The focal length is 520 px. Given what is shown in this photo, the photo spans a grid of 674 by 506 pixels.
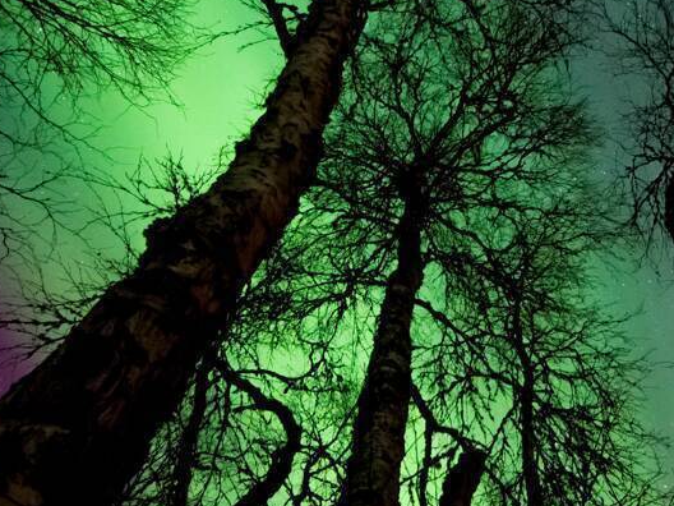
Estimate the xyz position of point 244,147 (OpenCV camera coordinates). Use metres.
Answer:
(-0.40, -0.50, 2.51)

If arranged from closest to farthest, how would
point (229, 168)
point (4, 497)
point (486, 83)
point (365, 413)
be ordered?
point (4, 497)
point (229, 168)
point (365, 413)
point (486, 83)

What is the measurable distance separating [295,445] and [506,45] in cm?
473

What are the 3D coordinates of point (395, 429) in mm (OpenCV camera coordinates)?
(408, 1097, 3292)

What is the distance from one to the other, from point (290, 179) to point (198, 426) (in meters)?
2.48

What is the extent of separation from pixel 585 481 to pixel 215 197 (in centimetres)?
327

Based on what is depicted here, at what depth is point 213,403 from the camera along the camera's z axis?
14.5 feet

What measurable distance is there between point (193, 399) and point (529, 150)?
418 centimetres

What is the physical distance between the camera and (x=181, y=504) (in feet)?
13.1

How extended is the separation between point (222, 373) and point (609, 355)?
3520mm

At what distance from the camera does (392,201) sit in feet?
20.1

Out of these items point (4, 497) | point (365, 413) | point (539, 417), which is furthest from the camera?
point (539, 417)

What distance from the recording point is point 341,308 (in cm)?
556

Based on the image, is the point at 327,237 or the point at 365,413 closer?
the point at 365,413

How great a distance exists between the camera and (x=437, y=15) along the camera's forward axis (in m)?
5.65

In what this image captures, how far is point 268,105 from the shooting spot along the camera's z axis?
2845mm

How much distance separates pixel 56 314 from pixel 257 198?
8.60 feet

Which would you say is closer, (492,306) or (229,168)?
(229,168)

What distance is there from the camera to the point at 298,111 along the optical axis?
2.80m

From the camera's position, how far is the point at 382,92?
19.2 ft

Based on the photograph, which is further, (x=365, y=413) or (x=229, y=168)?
(x=365, y=413)

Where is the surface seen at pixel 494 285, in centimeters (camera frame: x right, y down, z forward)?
(182, 35, 562)

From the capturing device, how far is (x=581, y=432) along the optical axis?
14.0 ft
